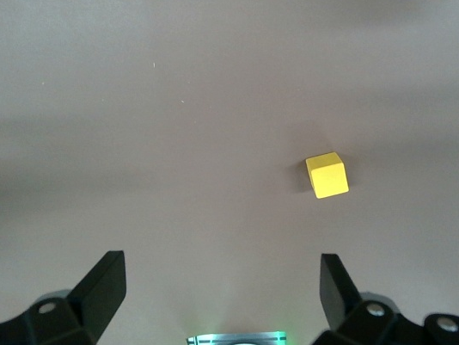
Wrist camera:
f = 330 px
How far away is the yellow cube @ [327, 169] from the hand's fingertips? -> About 14 inches
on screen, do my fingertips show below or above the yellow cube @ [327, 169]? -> Below
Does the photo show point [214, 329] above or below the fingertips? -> Below
